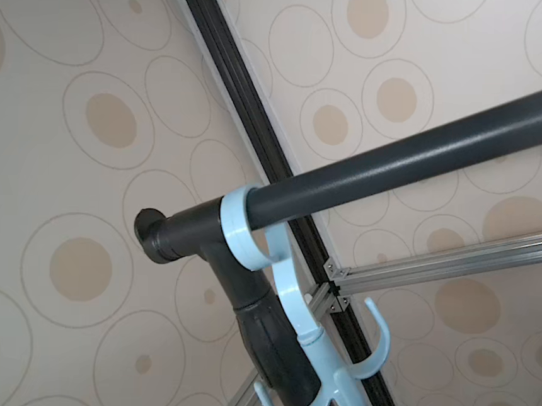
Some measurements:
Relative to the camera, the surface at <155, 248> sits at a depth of 0.246 m.
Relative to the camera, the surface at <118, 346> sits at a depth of 0.461 m.
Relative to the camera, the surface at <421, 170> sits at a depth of 0.169 m.
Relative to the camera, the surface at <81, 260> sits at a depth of 0.452 m.
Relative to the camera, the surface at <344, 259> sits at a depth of 0.727 m.
